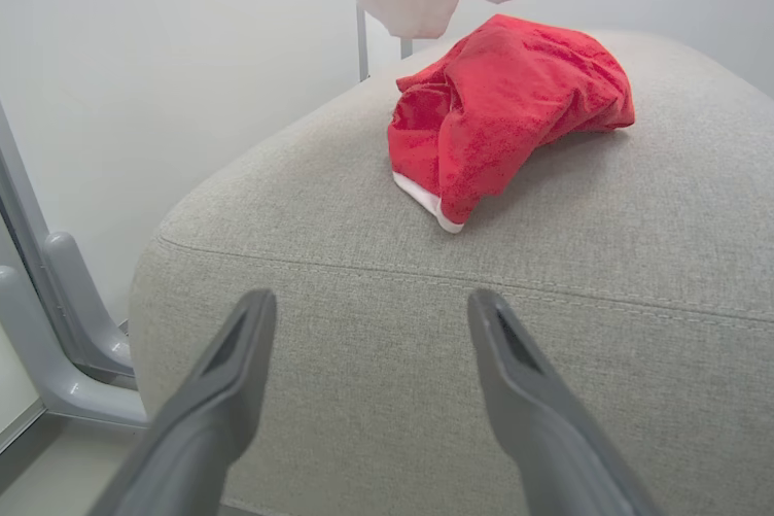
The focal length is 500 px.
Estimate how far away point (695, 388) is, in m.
0.23
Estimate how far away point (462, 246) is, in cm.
28.1
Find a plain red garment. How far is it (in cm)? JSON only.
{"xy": [527, 84], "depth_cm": 26.6}
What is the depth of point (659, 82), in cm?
50.4
